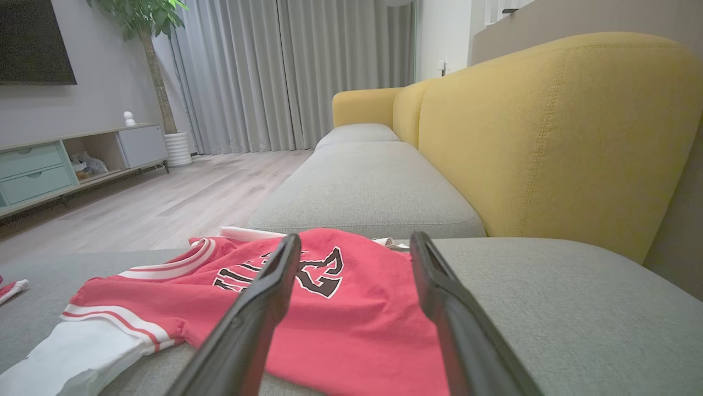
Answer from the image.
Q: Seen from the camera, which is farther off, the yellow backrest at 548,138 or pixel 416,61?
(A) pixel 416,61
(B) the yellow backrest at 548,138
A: A
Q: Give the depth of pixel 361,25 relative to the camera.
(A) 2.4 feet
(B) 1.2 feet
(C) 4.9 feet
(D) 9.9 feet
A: D
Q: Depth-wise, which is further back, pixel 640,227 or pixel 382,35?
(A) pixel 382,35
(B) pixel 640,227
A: A
